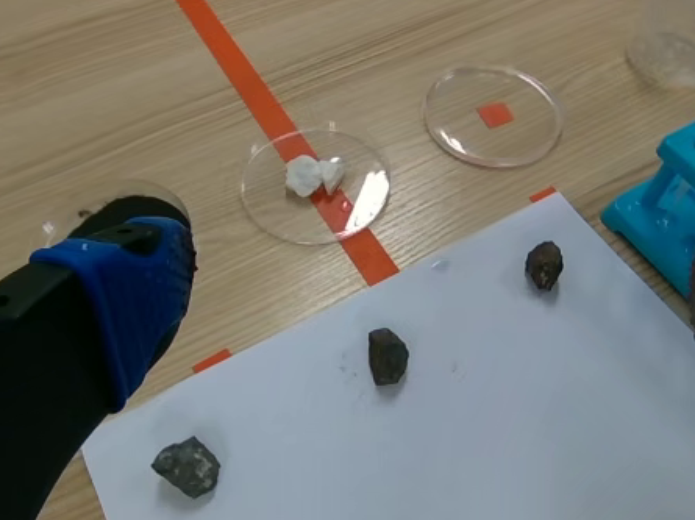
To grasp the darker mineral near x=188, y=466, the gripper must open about 2.6 centimeters.
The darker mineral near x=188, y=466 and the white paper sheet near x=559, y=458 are 16.7 centimeters apart.
